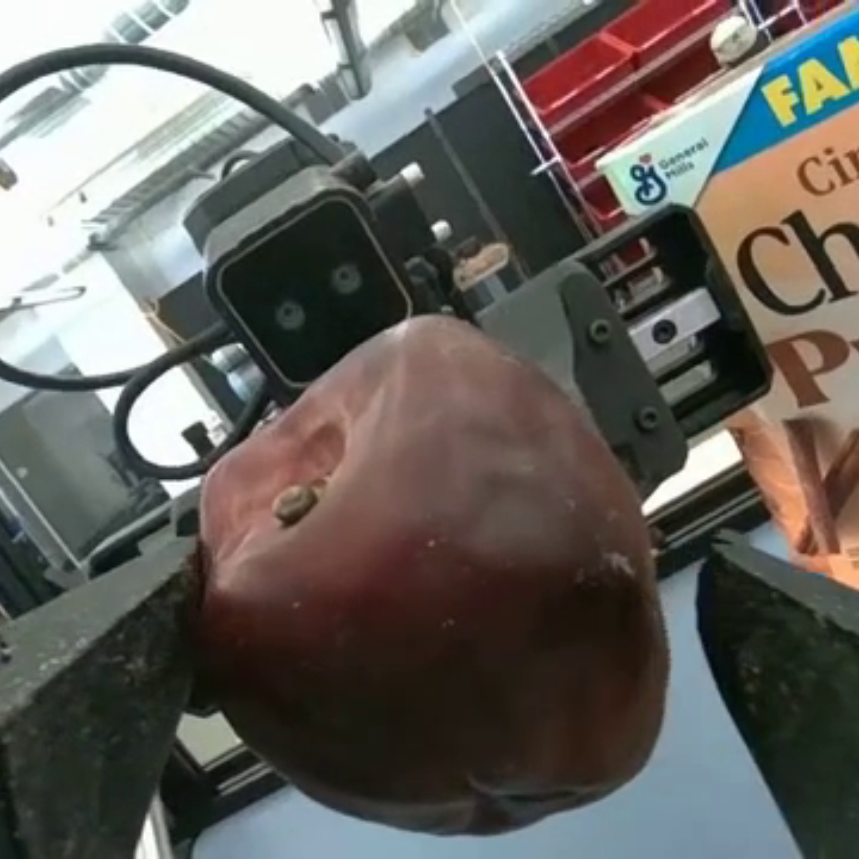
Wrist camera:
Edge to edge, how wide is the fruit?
approx. 5.7 centimetres
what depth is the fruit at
approx. 8.4 centimetres
